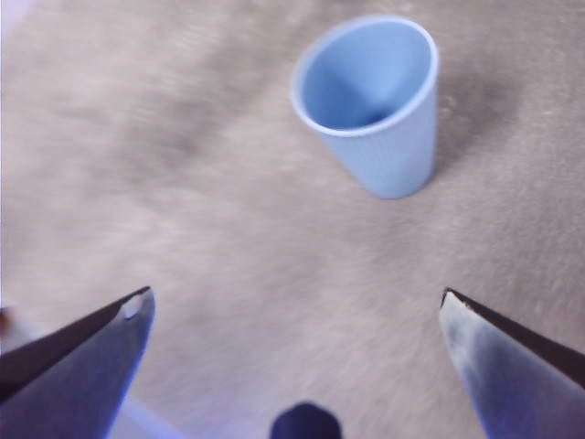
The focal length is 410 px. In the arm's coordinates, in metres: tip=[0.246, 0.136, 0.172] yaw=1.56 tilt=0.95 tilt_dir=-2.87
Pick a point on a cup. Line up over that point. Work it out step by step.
Cup: at (370, 101)
Going straight down, the gripper lands at: (385, 376)
Offset right in the picture ≈ 0.017 m (measured in the arm's xy plane; from this camera angle, the point appears left of the landing spot)
Offset up in the picture ≈ 0.177 m
Picture right, in the arm's axes = (cos(yaw), sin(yaw)) = (cos(1.56), sin(1.56)) = (0.011, 1.000)
Picture up, in the arm's axes = (-sin(yaw), cos(yaw)) = (-1.000, 0.011)
Move = offset right × picture right + offset up × picture up = 0.017 × (0.011, 1.000) + 0.177 × (-1.000, 0.011) = (-0.177, 0.019) m
New position = tip + move = (0.246, 0.136) + (-0.177, 0.019) = (0.069, 0.155) m
Distance to move = √((-0.177)² + 0.019²) = 0.178 m
Lined up already (within 0.02 m)? 0.178 ≥ 0.02, so no
